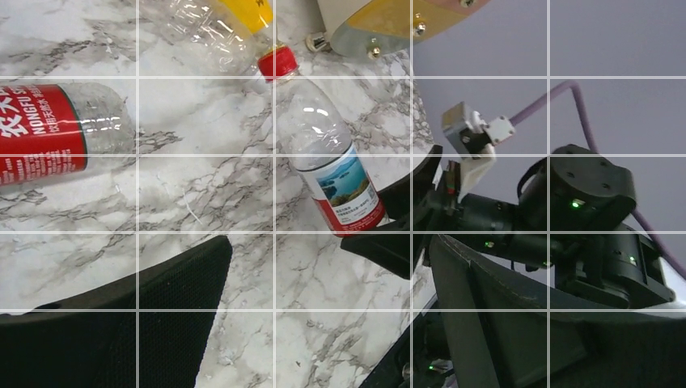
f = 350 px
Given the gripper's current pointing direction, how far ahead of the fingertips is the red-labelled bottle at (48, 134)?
Roughly 9.4 cm.
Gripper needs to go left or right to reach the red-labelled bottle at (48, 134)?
Left, I think.
